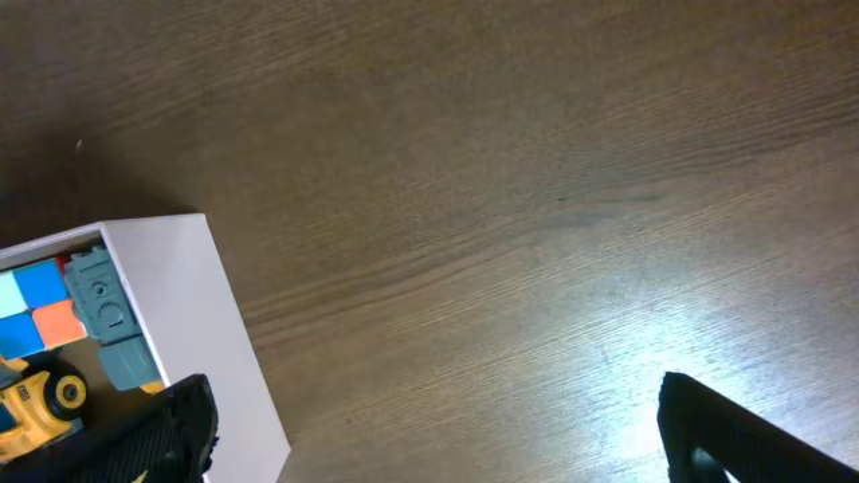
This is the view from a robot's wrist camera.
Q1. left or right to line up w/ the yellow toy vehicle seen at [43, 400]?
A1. I'm going with left.

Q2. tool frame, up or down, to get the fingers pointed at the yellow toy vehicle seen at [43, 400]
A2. The gripper should go down.

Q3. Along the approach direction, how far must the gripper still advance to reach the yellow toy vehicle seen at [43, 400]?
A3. 13.3 cm in the pointing direction.

